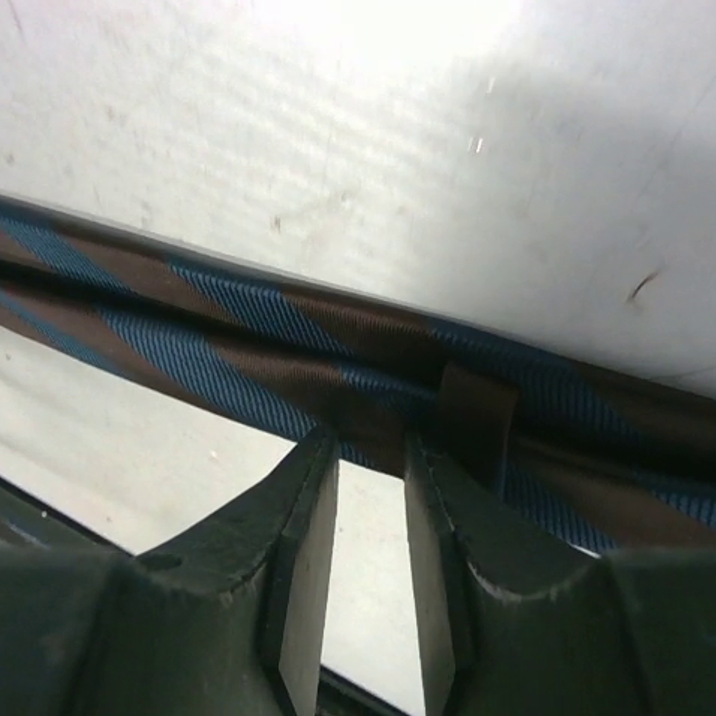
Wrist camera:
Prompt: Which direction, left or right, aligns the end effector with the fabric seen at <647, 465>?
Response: right

